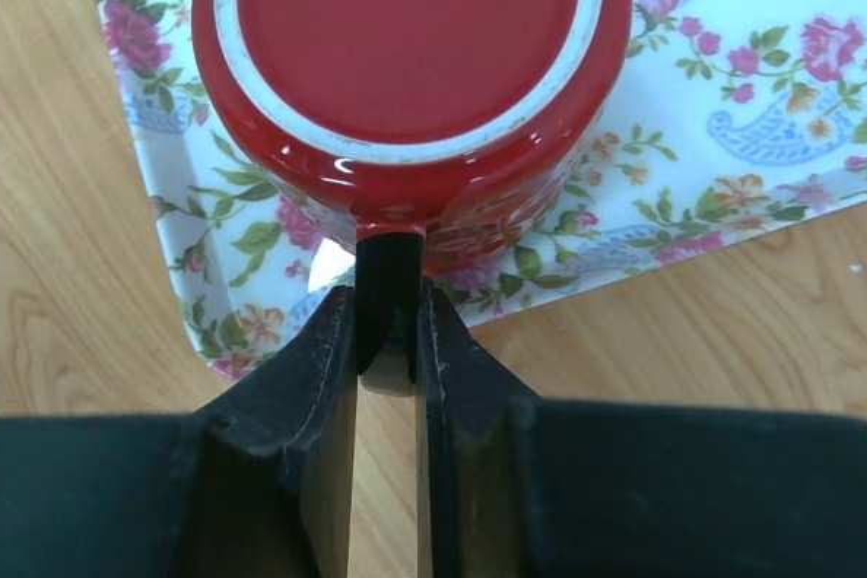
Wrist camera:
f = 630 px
How much lateral travel brings the tool tip in line with the glossy red ceramic mug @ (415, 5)?
1.1 centimetres to the right
whats the distance to the tray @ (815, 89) from the gripper fingers
15.2 centimetres
If the hand keeps moving straight where it points, how far until the fingertips are level with the glossy red ceramic mug?
2.4 centimetres
